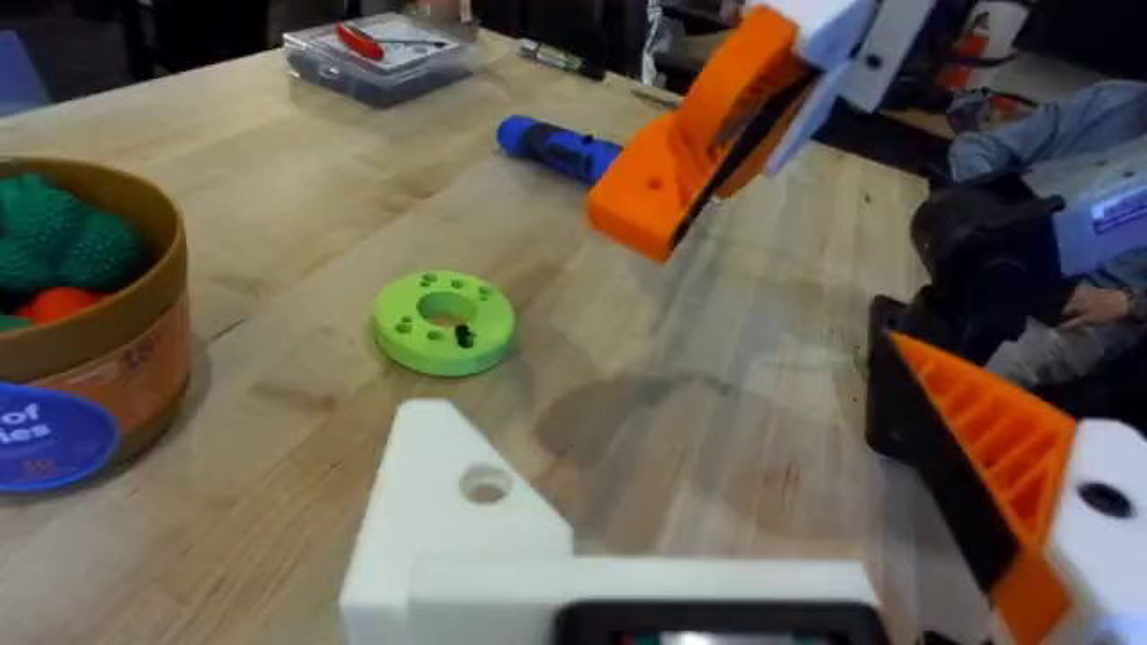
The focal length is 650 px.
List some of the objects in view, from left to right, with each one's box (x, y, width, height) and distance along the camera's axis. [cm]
- brown round container: [0, 158, 190, 310], 26.9 cm
- green toy: [0, 174, 143, 125], 29.0 cm
- red toy: [16, 287, 86, 37], 28.8 cm
- clear plastic box: [283, 13, 190, 95], 68.3 cm
- green ring: [373, 271, 143, 105], 40.5 cm
- black marker: [518, 39, 88, 42], 93.2 cm

